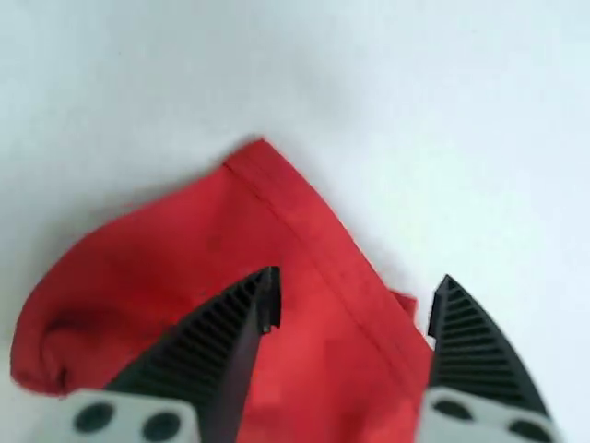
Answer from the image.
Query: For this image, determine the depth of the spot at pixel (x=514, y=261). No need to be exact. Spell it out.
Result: twenty centimetres
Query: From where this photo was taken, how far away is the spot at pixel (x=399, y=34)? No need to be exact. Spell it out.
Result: eighteen centimetres
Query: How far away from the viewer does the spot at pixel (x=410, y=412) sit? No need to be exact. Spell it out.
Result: twenty centimetres
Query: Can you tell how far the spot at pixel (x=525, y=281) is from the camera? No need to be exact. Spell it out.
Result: twenty centimetres
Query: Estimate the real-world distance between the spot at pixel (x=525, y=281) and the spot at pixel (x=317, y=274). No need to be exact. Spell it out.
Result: ten centimetres
